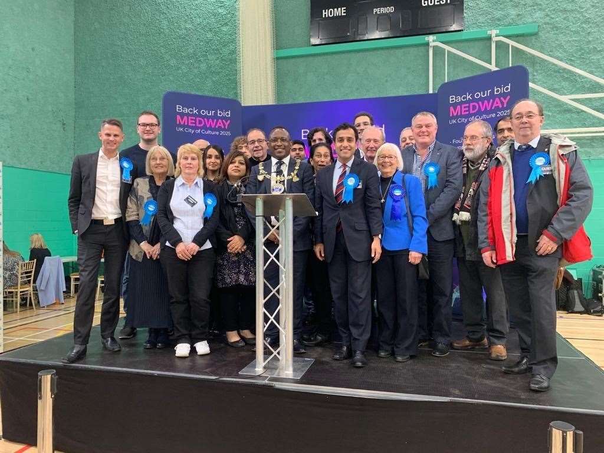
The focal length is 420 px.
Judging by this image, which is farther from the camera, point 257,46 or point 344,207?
point 257,46

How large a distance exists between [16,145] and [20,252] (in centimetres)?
196

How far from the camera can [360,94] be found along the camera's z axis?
7.64m

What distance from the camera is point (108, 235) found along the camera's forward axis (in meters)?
2.79

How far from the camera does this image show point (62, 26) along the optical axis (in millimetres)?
8664

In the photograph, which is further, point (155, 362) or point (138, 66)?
point (138, 66)

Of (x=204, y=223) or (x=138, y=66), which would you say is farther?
(x=138, y=66)

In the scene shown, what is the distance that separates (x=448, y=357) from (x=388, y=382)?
0.68 meters

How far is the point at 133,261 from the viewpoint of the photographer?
306 cm

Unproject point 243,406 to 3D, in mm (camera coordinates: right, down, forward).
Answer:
(-305, 937, 2188)

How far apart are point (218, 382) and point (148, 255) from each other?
1.14 m

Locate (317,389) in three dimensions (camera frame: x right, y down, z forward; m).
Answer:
(0.08, 0.82, 2.12)

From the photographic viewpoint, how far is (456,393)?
2.08m

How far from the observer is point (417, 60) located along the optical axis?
7.35 m

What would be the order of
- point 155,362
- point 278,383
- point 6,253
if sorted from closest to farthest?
point 278,383 < point 155,362 < point 6,253

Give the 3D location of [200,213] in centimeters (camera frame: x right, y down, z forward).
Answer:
(-68, -9, 282)

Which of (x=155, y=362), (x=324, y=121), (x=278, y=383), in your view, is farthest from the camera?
(x=324, y=121)

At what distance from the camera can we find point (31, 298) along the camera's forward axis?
22.5ft

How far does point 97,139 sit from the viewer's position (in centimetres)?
897

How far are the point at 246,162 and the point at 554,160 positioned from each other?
6.46ft

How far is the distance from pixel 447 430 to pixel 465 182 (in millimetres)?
1658

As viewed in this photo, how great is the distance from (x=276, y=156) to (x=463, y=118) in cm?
238

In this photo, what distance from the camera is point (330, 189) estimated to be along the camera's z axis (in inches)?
108
